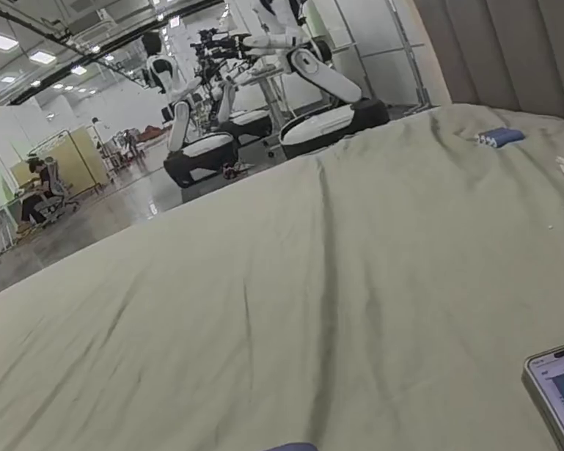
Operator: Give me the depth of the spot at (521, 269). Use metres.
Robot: ~0.416 m
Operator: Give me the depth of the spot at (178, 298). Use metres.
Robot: ~0.620 m
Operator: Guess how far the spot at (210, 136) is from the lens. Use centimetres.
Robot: ~419.3 cm
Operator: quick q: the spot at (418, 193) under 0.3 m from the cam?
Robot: nope
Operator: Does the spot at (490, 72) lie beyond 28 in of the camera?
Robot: yep
